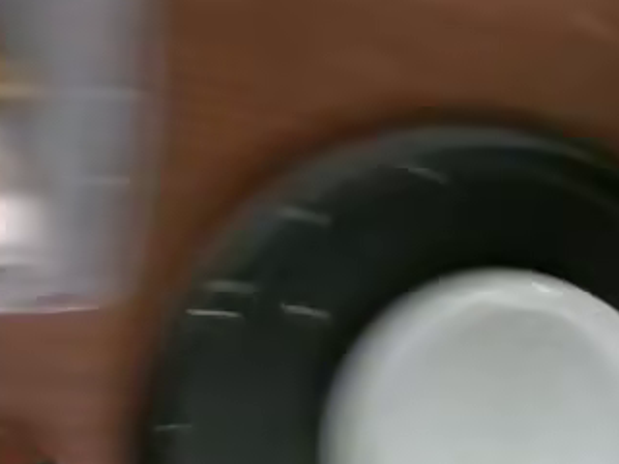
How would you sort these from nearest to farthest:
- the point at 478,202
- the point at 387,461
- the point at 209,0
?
the point at 387,461 → the point at 478,202 → the point at 209,0

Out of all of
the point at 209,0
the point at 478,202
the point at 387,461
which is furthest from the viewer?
the point at 209,0

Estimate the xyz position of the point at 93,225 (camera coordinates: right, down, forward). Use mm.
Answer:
(-112, -3, 346)

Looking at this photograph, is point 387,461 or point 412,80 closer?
point 387,461

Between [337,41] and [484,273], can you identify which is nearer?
[484,273]

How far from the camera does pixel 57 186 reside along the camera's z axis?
1.139 ft

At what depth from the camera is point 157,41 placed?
14.39 inches

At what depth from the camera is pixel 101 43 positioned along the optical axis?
361 mm

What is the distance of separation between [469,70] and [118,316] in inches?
9.38

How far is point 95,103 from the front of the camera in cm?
35.5

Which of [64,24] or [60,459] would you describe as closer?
[60,459]

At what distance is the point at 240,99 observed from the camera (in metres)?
0.361

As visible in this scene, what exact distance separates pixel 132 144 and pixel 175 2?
3.34 inches

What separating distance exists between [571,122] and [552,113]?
0.042 ft

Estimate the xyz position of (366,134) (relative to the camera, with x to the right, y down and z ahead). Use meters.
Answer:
(0.033, -0.055, 0.358)

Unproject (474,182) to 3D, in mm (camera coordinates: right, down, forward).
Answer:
(94, -28, 348)

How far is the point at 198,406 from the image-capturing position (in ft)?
1.092

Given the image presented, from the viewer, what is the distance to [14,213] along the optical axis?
0.332m

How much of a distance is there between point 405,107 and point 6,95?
207 mm

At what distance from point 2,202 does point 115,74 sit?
90mm

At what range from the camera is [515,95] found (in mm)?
359

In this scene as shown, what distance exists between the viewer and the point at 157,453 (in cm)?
32.7

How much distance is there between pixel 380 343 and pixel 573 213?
5.22 inches
